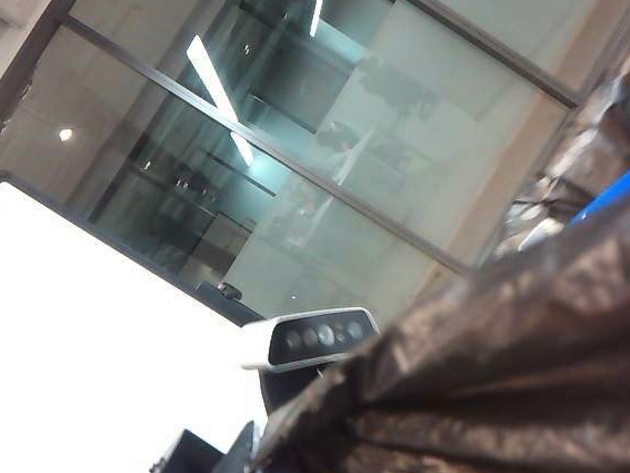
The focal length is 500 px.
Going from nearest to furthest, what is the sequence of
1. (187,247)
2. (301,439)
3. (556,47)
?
(301,439) → (556,47) → (187,247)

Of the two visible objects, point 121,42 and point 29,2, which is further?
point 121,42

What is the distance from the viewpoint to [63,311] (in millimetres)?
900

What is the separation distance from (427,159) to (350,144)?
15.96 inches

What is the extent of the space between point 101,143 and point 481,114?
220.0 centimetres

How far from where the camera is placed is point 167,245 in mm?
3129

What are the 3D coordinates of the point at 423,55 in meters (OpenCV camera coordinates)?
(0.560, -0.933, 2.603)

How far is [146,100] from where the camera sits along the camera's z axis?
303.3 cm

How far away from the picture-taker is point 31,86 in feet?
8.286

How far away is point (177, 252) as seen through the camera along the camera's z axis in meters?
3.128

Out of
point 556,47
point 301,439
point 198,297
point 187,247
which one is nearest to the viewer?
point 301,439

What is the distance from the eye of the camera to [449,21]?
2.563 m

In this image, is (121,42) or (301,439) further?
(121,42)

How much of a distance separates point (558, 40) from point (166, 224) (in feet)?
7.952

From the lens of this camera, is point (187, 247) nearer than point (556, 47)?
No

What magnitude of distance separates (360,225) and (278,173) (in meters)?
0.558

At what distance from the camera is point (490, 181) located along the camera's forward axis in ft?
8.684

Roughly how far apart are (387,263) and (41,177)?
79.45 inches

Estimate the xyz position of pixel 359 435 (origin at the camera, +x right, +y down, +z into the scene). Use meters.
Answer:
(0.007, 0.033, 0.084)

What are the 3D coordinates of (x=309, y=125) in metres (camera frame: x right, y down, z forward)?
(-0.032, -0.631, 2.853)

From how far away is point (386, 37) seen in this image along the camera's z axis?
2.597 metres

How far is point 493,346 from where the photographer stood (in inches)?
2.79

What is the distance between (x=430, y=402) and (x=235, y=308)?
87.4 centimetres
